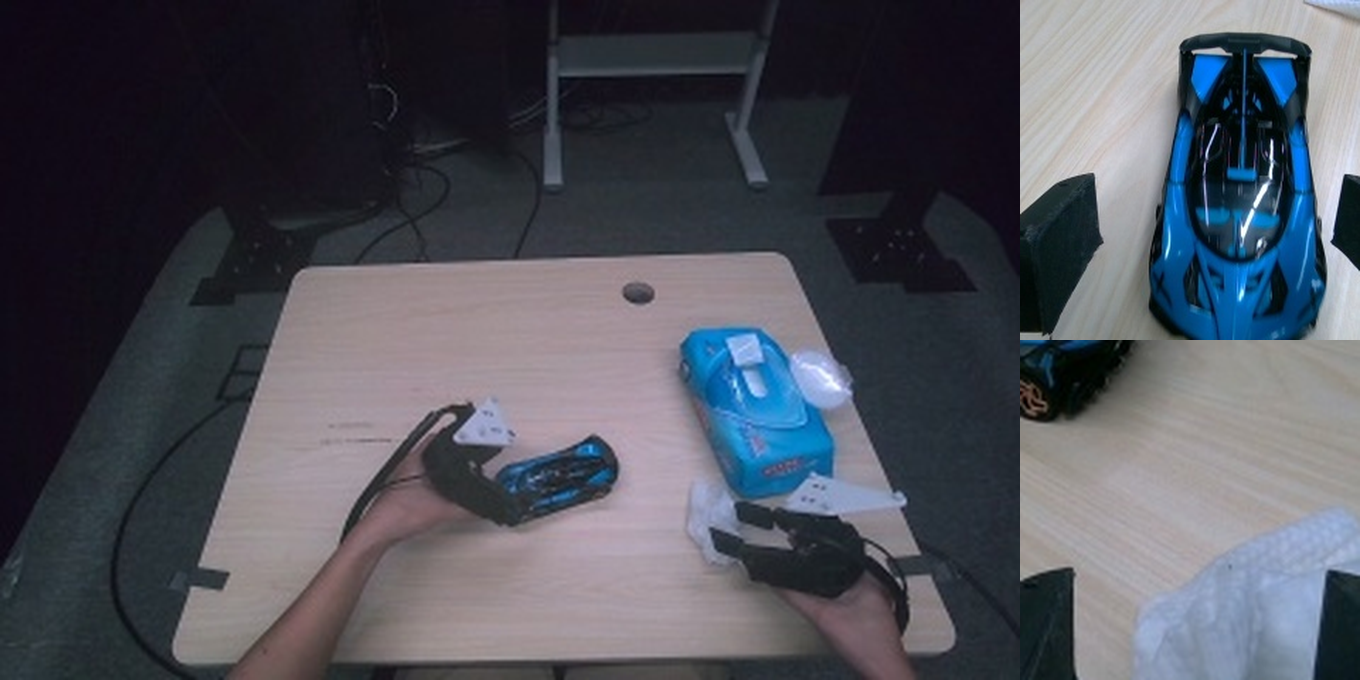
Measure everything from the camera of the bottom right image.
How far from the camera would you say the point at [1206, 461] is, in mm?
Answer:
Roughly 199 mm from the viewpoint.
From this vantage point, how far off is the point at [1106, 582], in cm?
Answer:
Its depth is about 16.8 cm.
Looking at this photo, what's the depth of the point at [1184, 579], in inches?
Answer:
Approximately 6.6 in.
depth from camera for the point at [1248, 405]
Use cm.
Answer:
Close to 21.6 cm.
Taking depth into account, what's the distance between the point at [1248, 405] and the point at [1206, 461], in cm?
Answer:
Estimated: 3.1 cm.
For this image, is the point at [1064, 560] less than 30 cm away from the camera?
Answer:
yes
